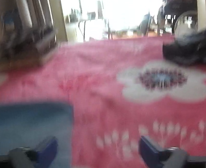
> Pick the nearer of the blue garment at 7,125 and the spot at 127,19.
blue garment at 7,125
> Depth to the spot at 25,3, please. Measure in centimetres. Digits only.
156.3
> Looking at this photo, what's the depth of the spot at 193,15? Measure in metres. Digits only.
1.896
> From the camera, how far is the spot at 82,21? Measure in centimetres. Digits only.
222.4
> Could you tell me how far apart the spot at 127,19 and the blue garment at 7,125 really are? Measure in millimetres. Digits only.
2738
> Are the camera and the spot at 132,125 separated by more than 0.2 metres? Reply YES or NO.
YES
